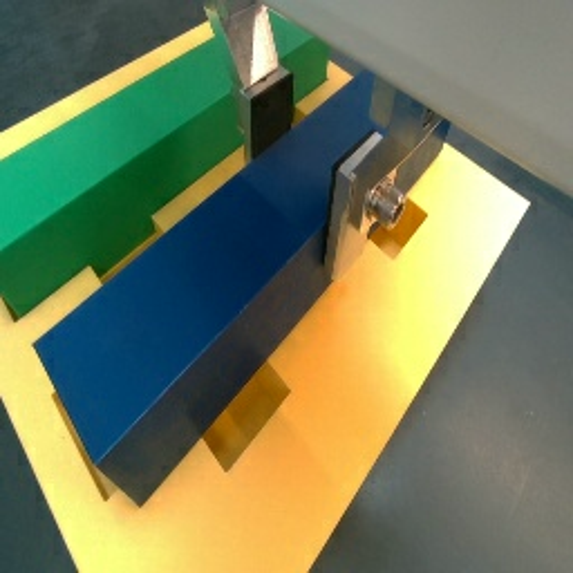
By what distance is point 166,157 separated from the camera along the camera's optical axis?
0.534 feet

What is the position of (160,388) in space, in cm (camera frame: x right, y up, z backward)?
(-3.1, -1.9, -9.1)

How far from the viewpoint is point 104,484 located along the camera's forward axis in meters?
0.123

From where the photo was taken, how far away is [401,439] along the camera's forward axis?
181mm

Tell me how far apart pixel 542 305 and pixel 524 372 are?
4.4 cm

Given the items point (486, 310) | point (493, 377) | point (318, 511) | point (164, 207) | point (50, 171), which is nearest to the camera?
point (318, 511)

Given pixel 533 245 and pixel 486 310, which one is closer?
pixel 486 310

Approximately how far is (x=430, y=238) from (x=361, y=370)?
6.7 centimetres

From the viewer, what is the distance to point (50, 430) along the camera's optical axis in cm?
12.5

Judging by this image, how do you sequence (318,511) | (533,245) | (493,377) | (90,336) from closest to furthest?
(90,336), (318,511), (493,377), (533,245)

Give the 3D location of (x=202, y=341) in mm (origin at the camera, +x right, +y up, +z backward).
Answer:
(-21, -11, -98)

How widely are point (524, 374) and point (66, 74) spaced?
0.364m

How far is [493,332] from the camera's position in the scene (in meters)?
0.211

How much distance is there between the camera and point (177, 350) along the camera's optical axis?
0.316 feet

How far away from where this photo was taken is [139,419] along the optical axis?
88 millimetres

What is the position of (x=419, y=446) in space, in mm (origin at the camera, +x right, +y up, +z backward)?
(72, -61, -180)

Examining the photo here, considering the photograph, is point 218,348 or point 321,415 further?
point 321,415

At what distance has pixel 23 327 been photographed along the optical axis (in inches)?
5.60

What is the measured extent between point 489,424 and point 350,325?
0.100 m

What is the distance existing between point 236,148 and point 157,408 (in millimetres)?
131

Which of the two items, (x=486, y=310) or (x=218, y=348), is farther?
(x=486, y=310)

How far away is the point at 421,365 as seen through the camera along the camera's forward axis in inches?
5.56
